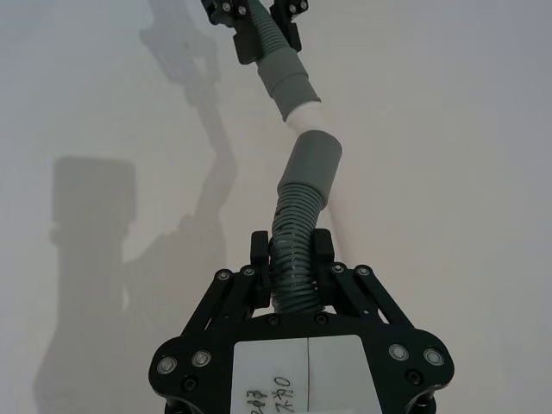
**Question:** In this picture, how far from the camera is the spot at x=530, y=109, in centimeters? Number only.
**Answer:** 40.8

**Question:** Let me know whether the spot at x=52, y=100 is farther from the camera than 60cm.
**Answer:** no

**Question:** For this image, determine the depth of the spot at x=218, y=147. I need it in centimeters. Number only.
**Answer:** 32.5

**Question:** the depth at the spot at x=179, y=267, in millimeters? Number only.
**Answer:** 265

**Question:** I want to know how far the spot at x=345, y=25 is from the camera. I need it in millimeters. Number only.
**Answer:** 464

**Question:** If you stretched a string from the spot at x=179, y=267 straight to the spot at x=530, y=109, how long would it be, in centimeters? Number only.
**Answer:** 44.2

